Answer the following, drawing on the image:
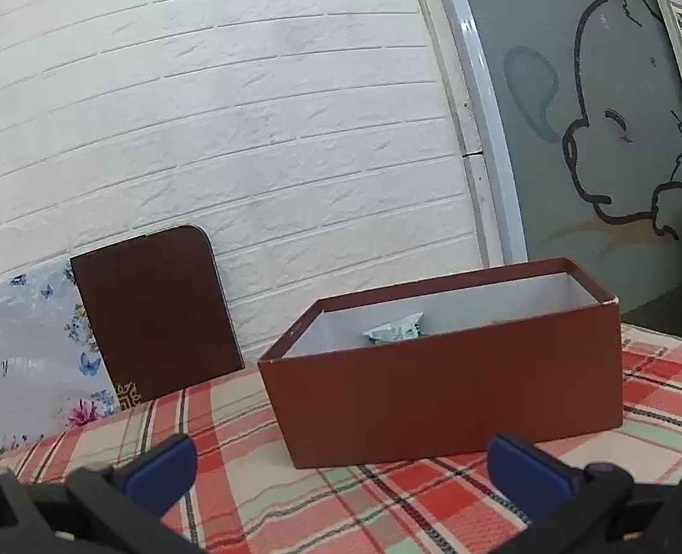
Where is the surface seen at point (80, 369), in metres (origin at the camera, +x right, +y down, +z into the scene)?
(-0.379, 0.124, 0.587)

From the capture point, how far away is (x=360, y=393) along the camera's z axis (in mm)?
328

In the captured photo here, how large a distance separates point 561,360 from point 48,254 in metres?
0.66

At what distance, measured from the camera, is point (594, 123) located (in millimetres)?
899

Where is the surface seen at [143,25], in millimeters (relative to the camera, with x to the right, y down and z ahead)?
(-310, -408, 612)

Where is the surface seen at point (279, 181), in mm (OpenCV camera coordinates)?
(-94, -148, 701)

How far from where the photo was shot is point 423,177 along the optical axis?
0.78 meters

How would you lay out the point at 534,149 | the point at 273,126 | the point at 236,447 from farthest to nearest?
the point at 534,149, the point at 273,126, the point at 236,447

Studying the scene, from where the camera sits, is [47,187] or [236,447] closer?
[236,447]

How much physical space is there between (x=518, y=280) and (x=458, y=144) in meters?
0.43

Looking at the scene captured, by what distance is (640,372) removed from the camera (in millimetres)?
349

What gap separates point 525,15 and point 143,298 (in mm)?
917

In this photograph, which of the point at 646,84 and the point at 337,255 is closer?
the point at 337,255

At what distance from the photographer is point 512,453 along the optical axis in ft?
0.34

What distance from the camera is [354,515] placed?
282 millimetres

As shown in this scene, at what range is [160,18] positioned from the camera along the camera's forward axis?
620 millimetres

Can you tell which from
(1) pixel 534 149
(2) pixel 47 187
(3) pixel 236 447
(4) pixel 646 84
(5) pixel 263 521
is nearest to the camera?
(5) pixel 263 521

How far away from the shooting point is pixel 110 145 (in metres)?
0.61

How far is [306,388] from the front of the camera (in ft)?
1.11

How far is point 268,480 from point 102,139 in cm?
54.1

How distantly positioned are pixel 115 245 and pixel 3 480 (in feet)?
1.97

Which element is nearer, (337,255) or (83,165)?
(83,165)

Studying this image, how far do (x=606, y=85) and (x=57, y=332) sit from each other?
121.5 cm
